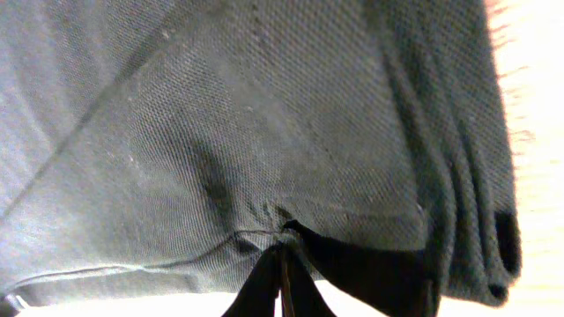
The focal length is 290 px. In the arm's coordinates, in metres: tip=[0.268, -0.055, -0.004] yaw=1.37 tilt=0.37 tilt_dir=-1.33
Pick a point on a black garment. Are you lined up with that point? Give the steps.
Black garment: at (212, 120)
Where the gripper would land: (282, 253)
Error right in the picture ~ -0.022 m
Error up in the picture ~ 0.047 m
Picture right, in the arm's axes = (cos(yaw), sin(yaw)) = (cos(1.37), sin(1.37)) = (0.199, 0.980)
Picture up, in the arm's axes = (-sin(yaw), cos(yaw)) = (-0.980, 0.199)
Move = error right * picture right + error up * picture up = -0.022 * (0.199, 0.980) + 0.047 * (-0.980, 0.199) = (-0.050, -0.012) m
New position = tip + move = (0.268, -0.055) + (-0.050, -0.012) = (0.218, -0.067) m
Distance to move = sqrt((-0.050)**2 + (-0.012)**2) = 0.051 m
Lined up (within 0.02 m)? 0.051 >= 0.02, so no
